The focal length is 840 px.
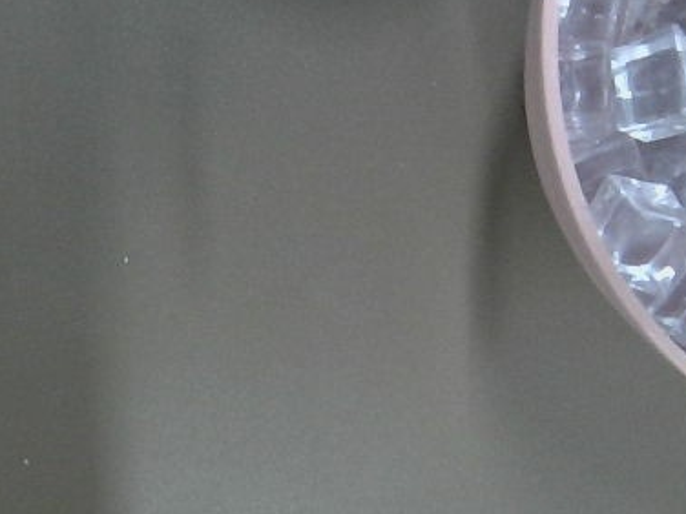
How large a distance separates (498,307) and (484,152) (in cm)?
5.3

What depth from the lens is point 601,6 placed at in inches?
9.11

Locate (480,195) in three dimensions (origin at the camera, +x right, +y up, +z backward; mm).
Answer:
(47, 21, -289)

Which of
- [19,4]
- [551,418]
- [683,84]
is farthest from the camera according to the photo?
[551,418]

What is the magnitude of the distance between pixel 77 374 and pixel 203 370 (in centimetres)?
4.1

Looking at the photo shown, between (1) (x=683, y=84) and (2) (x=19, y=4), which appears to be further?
(2) (x=19, y=4)

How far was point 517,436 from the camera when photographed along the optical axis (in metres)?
0.294

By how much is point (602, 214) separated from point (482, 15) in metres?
0.096

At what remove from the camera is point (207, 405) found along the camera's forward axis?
28.3 centimetres

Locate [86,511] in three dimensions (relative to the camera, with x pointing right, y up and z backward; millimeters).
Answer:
(-87, -86, -280)

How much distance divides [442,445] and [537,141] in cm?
12.0

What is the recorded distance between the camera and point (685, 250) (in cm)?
22.6

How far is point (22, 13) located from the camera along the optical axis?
0.272m

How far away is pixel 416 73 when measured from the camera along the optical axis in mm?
286

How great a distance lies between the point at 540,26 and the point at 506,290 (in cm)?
11.8

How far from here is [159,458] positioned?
0.281m

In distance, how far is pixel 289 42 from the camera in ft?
0.922

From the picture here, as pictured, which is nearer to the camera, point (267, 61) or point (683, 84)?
point (683, 84)

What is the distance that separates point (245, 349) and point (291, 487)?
0.166ft

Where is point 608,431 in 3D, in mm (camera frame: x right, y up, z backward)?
(94, -62, -297)

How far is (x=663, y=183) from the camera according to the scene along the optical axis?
0.230 m

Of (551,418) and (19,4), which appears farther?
(551,418)

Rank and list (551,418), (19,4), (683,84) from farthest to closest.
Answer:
(551,418), (19,4), (683,84)
